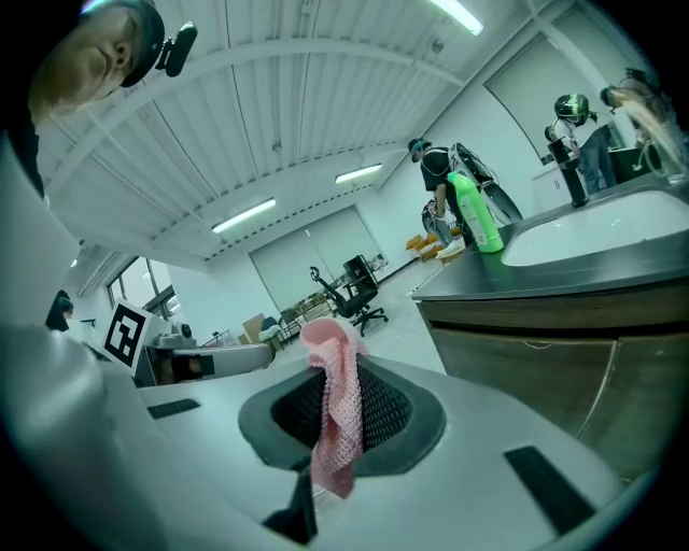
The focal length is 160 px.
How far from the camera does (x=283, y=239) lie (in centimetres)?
417.6

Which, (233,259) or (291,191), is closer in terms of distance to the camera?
(291,191)

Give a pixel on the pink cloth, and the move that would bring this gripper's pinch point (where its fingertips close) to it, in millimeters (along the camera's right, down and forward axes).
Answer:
[332, 414], offset (-1, 27, -30)

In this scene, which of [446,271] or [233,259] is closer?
[446,271]

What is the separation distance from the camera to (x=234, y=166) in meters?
1.73

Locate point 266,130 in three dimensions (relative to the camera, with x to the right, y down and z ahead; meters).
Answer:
(-0.985, -1.804, 1.516)

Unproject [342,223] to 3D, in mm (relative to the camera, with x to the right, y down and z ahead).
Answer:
(-77, -1505, 4587)

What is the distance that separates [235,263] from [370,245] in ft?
12.37

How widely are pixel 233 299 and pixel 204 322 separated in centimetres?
97.9

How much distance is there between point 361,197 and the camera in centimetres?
472.6

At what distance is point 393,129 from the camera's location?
257.9 centimetres

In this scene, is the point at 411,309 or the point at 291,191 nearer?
the point at 411,309

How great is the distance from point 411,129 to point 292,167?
2776mm

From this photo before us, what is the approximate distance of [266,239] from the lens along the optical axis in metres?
4.01

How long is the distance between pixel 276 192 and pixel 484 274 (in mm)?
3435

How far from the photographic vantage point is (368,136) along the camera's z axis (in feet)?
8.29

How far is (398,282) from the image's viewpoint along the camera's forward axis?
12.280 feet

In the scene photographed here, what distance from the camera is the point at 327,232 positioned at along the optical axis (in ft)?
14.65
